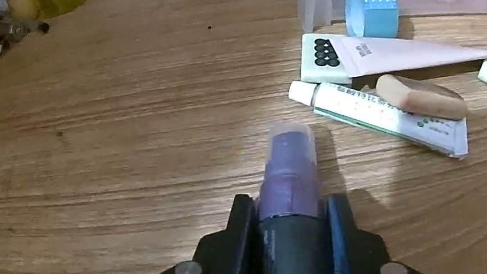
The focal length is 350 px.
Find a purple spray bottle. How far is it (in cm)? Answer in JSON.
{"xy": [289, 238], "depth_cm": 9.3}
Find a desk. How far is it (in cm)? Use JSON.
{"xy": [122, 104], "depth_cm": 17.2}
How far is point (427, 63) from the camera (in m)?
0.161
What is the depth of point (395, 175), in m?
0.143
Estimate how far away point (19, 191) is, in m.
0.134
